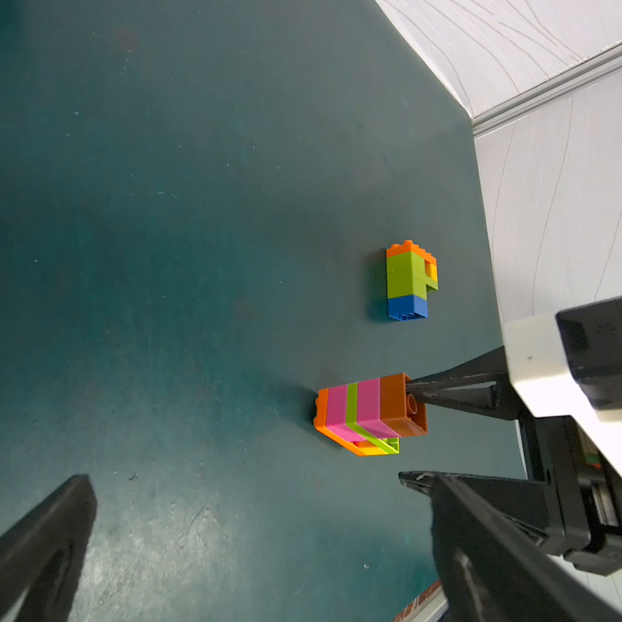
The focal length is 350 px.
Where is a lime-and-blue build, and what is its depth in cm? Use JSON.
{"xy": [410, 264], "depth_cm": 37.7}
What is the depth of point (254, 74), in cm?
29.8
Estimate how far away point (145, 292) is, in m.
0.21
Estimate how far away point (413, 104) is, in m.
0.53
